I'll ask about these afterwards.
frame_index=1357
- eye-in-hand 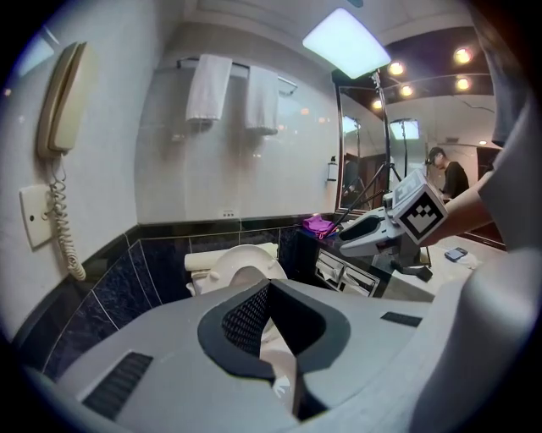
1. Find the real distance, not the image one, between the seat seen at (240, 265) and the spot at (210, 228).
roughly 24.4 cm
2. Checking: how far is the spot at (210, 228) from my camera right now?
Around 54.5 cm.
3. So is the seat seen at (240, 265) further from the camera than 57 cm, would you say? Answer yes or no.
no
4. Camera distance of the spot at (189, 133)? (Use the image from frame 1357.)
Depth: 42.5 cm.
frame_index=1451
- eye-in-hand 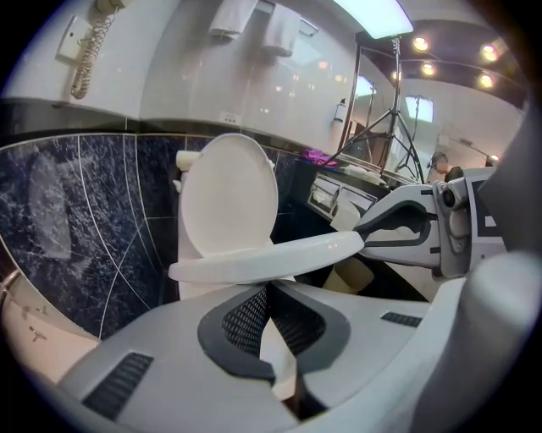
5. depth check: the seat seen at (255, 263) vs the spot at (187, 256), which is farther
My answer is the spot at (187, 256).
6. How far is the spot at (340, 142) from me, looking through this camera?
The depth is 79.6 cm.
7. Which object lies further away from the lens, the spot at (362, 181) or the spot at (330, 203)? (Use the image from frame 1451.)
The spot at (330, 203) is the farther one.
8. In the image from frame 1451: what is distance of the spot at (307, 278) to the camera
Depth: 93.9 cm.
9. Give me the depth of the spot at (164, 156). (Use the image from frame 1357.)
I'd say 40.2 cm.
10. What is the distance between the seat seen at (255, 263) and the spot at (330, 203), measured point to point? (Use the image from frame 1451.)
About 54.5 cm.
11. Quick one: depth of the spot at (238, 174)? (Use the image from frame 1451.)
Depth: 43.1 cm.
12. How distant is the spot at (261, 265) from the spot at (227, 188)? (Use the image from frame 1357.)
approx 35.7 cm
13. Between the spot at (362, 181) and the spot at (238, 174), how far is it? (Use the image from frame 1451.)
The distance is about 45.5 cm.
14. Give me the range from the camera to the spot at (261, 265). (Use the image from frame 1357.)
It's about 43.8 cm away.
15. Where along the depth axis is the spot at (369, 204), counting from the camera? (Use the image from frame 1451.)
39.2 cm or so.
